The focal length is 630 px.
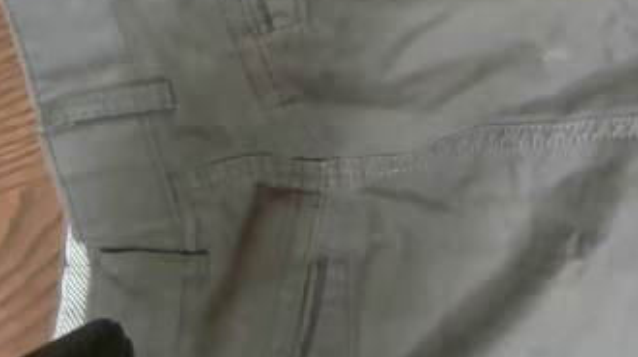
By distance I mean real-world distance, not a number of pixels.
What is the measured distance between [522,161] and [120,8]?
0.185m

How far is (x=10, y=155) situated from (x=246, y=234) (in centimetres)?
10.5

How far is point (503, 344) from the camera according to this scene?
297mm

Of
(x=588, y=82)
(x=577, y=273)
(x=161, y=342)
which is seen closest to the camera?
(x=588, y=82)

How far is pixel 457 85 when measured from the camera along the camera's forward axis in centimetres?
27.0

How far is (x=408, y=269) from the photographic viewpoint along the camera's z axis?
11.50 inches

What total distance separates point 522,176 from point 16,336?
0.241m

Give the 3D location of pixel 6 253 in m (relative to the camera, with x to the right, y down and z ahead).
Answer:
(-0.135, 0.032, 0.307)

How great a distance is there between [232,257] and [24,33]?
5.08 inches

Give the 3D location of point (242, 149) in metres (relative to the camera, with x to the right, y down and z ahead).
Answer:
(-0.032, -0.013, 0.288)

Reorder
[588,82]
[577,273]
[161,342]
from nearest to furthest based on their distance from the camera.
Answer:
[588,82] < [577,273] < [161,342]

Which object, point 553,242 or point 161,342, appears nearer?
point 553,242

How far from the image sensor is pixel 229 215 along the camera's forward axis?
0.970ft

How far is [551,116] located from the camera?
0.882 ft

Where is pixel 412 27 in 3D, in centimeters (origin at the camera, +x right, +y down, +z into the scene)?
(4.1, -6.5, 26.6)

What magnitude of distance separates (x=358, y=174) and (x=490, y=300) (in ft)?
0.284

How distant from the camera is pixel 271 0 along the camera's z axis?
0.269m

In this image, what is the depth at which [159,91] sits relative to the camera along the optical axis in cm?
28.4

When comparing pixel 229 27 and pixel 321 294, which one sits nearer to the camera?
pixel 229 27

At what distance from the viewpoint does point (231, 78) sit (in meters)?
0.281

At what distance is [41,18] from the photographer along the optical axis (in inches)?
11.03

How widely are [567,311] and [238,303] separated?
154 mm
